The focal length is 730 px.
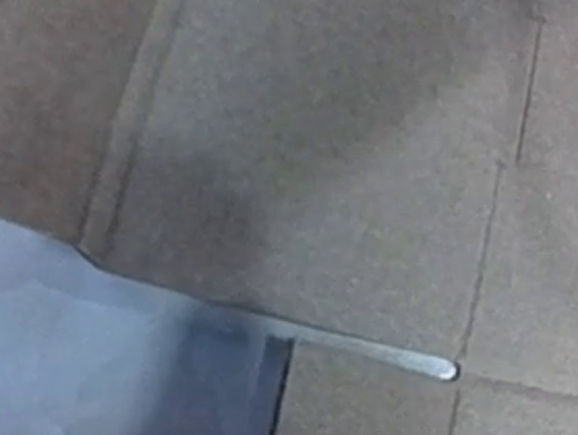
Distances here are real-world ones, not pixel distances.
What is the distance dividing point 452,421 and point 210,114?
0.06 m

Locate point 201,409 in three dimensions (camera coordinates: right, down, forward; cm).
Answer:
(-1.3, 2.7, 10.1)

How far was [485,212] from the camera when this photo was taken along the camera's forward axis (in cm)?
12.1

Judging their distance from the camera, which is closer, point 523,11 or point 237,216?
point 237,216

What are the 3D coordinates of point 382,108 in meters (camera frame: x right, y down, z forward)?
(0.015, -0.017, 0.115)

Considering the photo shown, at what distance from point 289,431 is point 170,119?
49 mm

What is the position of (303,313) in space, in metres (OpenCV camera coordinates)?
(0.002, 0.014, 0.108)

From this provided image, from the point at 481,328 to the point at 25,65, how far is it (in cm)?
8.3

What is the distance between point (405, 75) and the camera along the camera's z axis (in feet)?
0.38

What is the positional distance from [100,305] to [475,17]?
79mm

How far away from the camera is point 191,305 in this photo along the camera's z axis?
0.10m

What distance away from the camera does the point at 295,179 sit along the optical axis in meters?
0.11

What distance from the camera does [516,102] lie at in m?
0.12

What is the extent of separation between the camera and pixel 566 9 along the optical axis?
5.21 inches

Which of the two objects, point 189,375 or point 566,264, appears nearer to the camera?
point 189,375

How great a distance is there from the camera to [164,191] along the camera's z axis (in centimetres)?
10.1

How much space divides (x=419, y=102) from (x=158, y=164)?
44mm

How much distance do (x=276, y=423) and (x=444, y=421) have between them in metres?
0.03

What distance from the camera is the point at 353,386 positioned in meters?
0.11

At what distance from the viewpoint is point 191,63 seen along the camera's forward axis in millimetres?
104
